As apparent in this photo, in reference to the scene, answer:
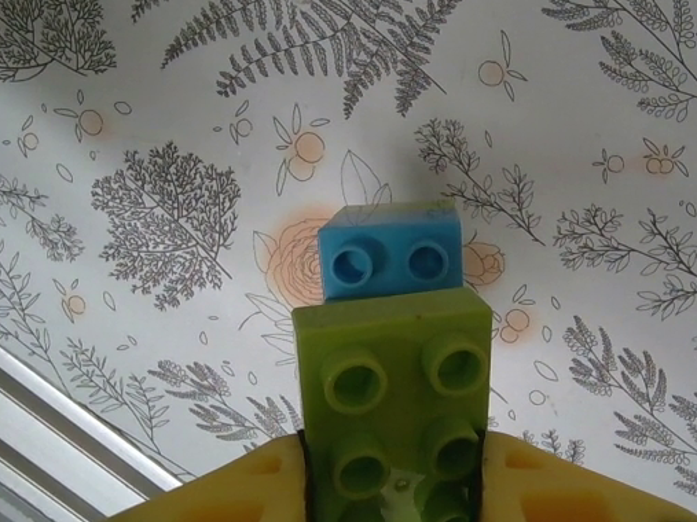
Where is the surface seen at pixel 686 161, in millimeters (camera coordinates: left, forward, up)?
(-114, 172, 34)

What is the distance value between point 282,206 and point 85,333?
0.099 meters

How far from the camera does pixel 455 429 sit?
0.280 ft

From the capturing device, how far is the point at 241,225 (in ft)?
0.664

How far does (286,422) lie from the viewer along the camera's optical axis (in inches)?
8.62

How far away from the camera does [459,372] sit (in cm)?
8.6

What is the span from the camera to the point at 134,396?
8.94 inches

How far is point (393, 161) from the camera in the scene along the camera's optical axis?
0.188 m

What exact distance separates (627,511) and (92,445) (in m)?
0.230

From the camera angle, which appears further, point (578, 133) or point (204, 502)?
point (578, 133)

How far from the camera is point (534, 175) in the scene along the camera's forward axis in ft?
0.595

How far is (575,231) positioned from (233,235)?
4.89 inches

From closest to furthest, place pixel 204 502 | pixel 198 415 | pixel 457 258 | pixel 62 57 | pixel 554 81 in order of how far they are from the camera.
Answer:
pixel 204 502
pixel 457 258
pixel 554 81
pixel 62 57
pixel 198 415

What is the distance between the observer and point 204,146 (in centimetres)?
19.7

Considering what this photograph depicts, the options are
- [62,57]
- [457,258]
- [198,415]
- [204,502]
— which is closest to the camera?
[204,502]

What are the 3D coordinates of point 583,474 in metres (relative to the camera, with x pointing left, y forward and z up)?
(-0.033, 0.073, -0.030)

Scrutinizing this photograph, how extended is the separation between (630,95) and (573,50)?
0.079ft

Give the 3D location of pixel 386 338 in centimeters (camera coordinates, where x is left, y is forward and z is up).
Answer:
(-0.6, 8.4, -1.2)

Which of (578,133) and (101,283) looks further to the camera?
(101,283)

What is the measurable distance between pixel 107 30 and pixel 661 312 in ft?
0.725

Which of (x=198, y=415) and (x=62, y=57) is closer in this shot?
(x=62, y=57)

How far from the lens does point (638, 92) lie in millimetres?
170
